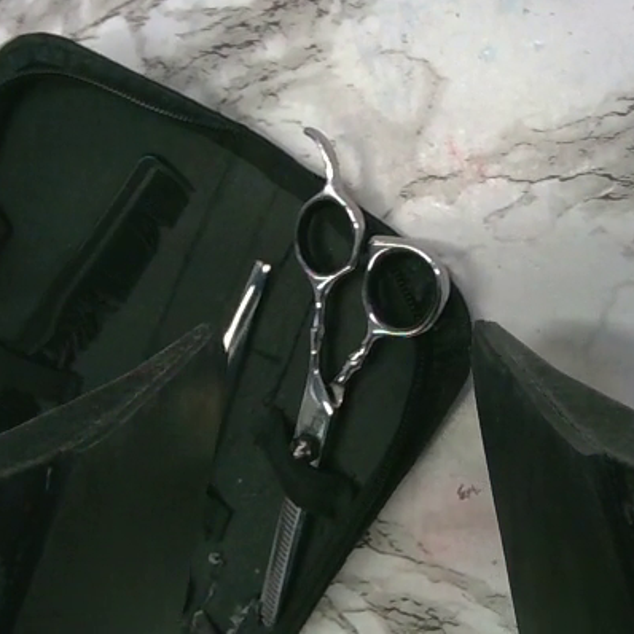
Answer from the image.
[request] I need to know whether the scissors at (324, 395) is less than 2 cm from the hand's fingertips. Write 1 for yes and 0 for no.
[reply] 0
